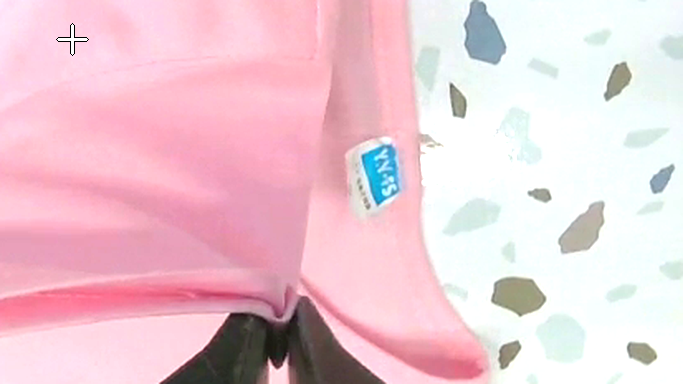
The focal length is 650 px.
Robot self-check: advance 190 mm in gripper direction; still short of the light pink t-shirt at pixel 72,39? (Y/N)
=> N
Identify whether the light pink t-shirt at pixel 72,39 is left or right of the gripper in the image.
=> Left
